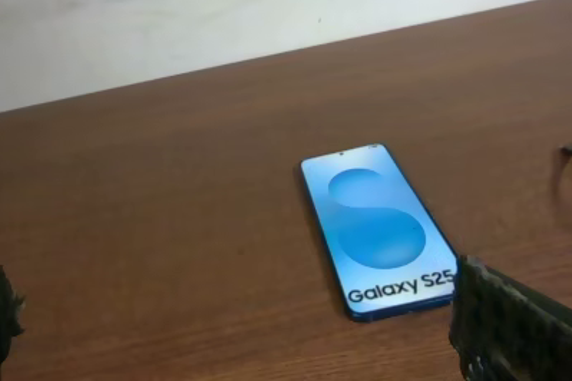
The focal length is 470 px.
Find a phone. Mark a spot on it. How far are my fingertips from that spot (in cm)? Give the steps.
Where the fingertips would meet: pixel (231, 289), depth ≈ 9.5 cm
Phone: pixel (393, 254), depth ≈ 29.8 cm
Ahead = object depth − fingertip depth = 29.8 − 9.5 = 20.3 cm
Right of the fingertips ≈ 10.2 cm
Down from the fingertips ≈ 5.0 cm
Distance = √(ahead² + right² + down²) = √(20.3² + 10.2² + 5.0²) = 23.3 cm
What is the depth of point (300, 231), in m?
0.341
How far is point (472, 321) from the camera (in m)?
0.090
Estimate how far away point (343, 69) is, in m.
0.555
